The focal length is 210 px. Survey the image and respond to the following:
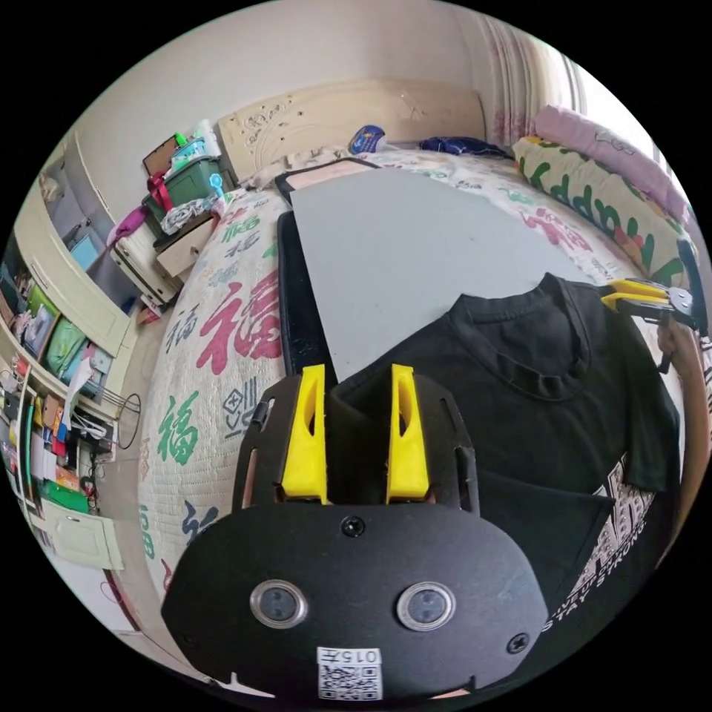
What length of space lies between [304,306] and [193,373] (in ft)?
0.783

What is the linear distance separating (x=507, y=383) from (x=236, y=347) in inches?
14.87

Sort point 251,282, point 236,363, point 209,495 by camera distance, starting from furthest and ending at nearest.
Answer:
1. point 251,282
2. point 236,363
3. point 209,495

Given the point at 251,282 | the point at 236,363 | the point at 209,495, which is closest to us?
the point at 209,495

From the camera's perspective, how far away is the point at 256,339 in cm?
30.1

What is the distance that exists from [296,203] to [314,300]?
23.30 inches

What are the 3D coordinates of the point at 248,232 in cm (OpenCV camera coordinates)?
(-38.4, -45.2, 57.9)

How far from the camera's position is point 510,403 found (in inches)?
6.87

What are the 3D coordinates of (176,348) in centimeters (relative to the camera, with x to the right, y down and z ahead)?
(-40.0, -3.1, 35.1)

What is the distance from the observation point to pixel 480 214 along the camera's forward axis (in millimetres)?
389

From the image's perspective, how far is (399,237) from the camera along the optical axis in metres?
0.360

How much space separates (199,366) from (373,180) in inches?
33.40

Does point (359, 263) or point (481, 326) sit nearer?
point (481, 326)

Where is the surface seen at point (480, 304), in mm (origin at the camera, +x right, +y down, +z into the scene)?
(151, -73, 228)

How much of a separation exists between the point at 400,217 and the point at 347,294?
11.25 inches

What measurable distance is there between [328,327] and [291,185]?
3.597 feet

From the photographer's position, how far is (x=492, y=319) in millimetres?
220

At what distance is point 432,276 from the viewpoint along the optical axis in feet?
0.947

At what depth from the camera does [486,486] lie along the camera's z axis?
0.481ft

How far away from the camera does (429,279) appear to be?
286 mm

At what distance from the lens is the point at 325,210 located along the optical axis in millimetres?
503

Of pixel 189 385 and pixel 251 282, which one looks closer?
pixel 189 385

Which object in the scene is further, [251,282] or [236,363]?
[251,282]
